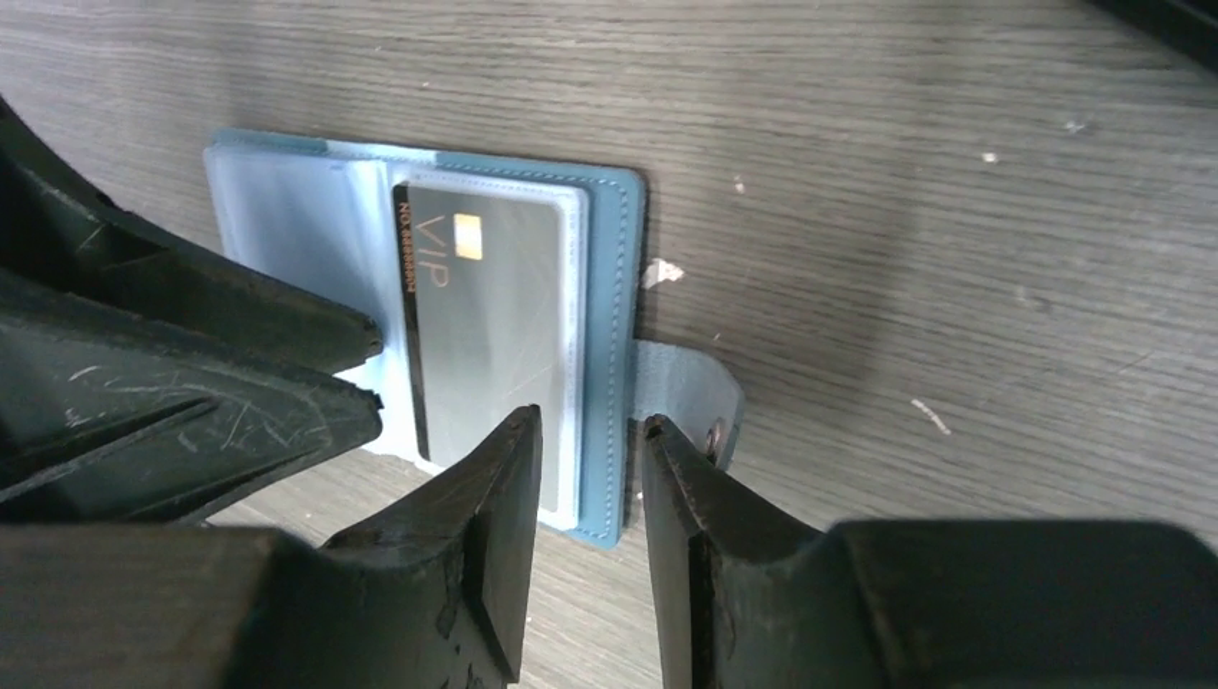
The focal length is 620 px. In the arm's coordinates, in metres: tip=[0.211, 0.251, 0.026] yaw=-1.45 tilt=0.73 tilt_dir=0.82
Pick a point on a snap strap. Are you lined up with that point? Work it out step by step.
Snap strap: at (682, 388)
Spot straight below the gripper: (609, 412)
Error right in the picture ≈ 0.018 m
Error up in the picture ≈ 0.008 m
Picture right, in the arm's axes = (cos(yaw), sin(yaw)) = (cos(-1.45), sin(-1.45)) = (0.121, -0.993)
Picture up, in the arm's axes = (-sin(yaw), cos(yaw)) = (0.993, 0.121)
Move = error right · picture right + error up · picture up = 0.018 · (0.121, -0.993) + 0.008 · (0.993, 0.121) = (0.010, -0.017) m
New position = tip + move = (0.211, 0.251) + (0.010, -0.017) = (0.221, 0.234) m
Distance to move = √(0.010² + (-0.017)²) = 0.01972 m
Lined up (within 0.02 m)? 0.01972 < 0.02, so yes
